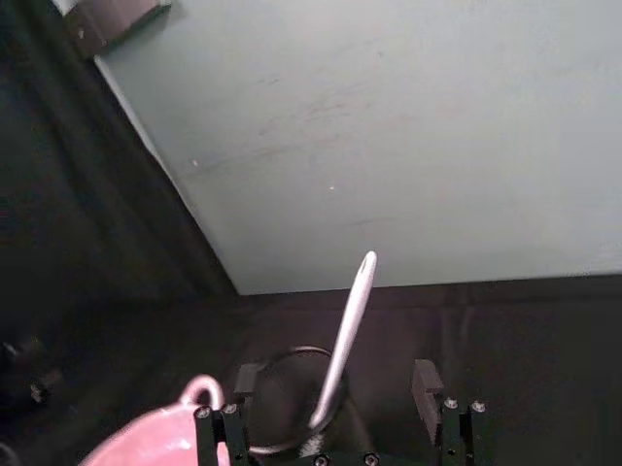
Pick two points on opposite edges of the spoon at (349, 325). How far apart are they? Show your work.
Actual size ≈ 12.2 cm
Opposite edges: (316, 431), (373, 250)
Size in pixels = √((373 − 316)² + (431 − 250)²) = 190 px
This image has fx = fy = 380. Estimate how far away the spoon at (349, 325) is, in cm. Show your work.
Depth = focal length × actual size ÷ size in pixels = 380 × 12.2 ÷ 190 = 24.4 cm
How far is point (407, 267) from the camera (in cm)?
82.8
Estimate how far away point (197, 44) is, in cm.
74.0
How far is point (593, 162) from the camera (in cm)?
58.6
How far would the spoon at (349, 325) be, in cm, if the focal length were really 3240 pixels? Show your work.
Depth = focal length × actual size ÷ size in pixels = 3240 × 12.2 ÷ 190 = 208.0 cm
